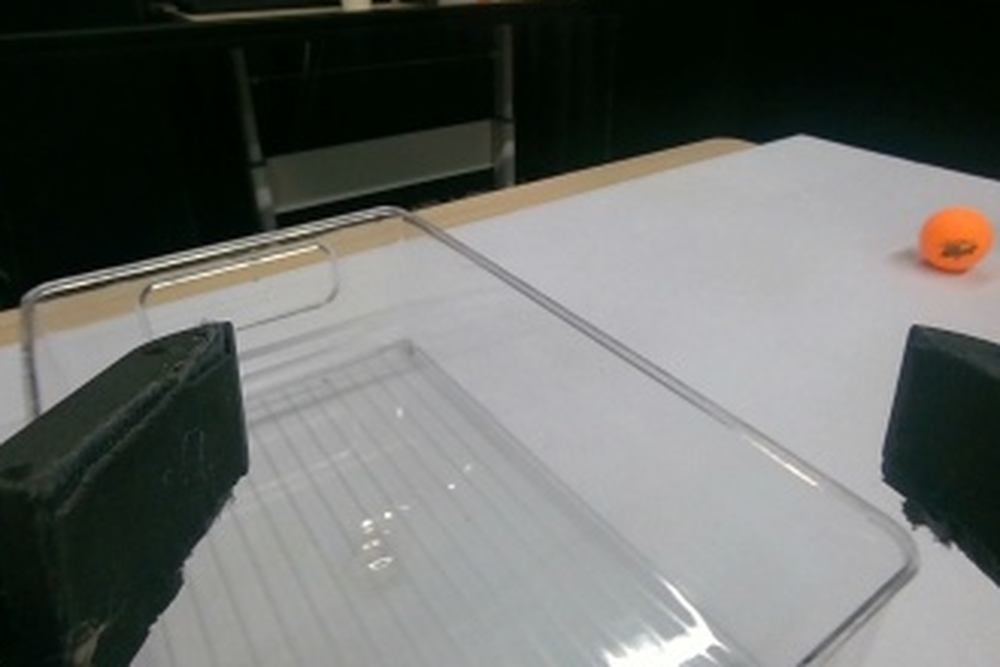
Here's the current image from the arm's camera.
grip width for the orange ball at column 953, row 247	0.043 metres
